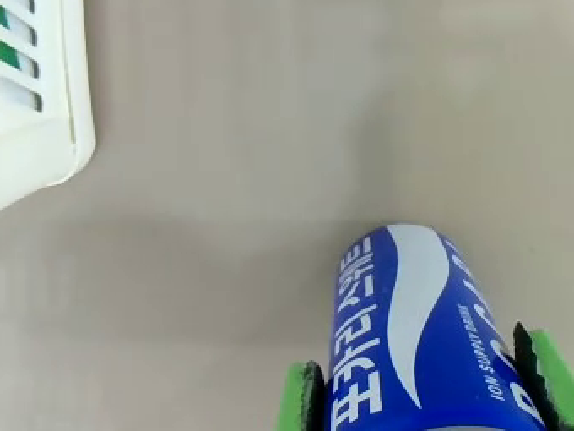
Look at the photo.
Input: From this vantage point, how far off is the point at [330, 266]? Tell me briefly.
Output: The camera is 9.2 in from the point at [330, 266].
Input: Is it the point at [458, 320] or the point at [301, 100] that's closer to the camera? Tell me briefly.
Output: The point at [458, 320] is nearer the lens.
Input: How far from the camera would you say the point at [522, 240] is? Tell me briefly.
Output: 8.7 in from the camera.
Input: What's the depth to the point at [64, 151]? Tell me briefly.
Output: Close to 8.5 in.
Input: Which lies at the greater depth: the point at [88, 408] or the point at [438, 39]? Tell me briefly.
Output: The more distant is the point at [88, 408].
